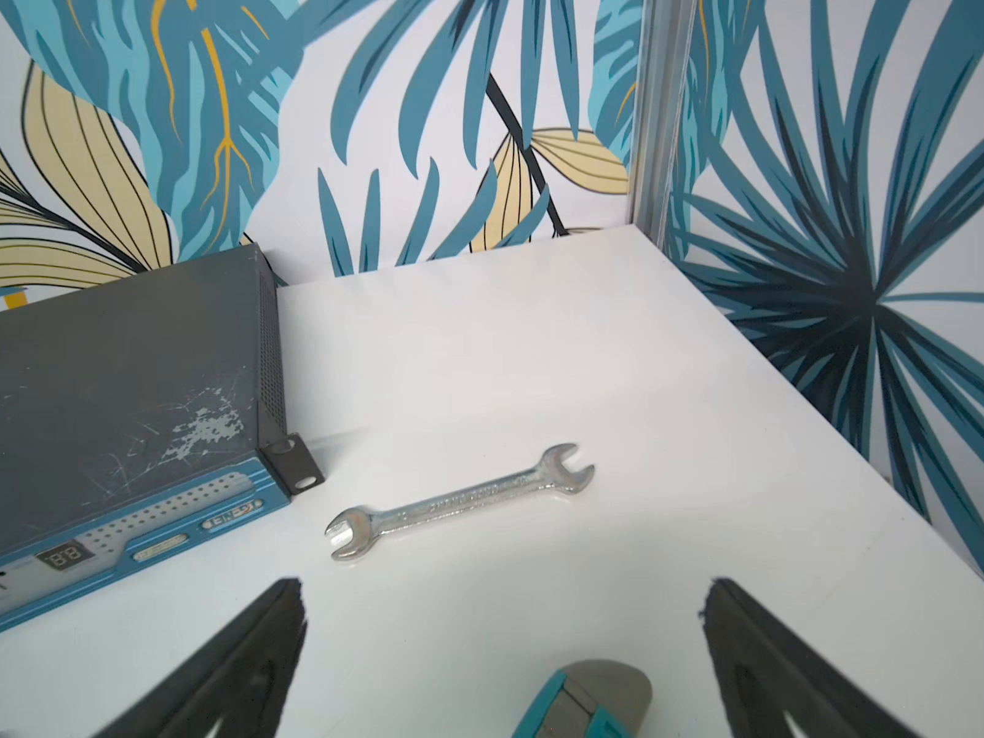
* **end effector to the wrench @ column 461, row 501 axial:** 11.8 cm.
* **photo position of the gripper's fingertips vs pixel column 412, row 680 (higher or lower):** Higher.
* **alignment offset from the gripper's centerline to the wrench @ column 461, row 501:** Left: 2.5 cm, down: 8.4 cm.
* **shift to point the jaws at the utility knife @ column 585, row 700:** Right: 3.0 cm, down: 8.6 cm.
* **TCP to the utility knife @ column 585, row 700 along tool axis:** 2.4 cm.
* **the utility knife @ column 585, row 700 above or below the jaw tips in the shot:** Below.
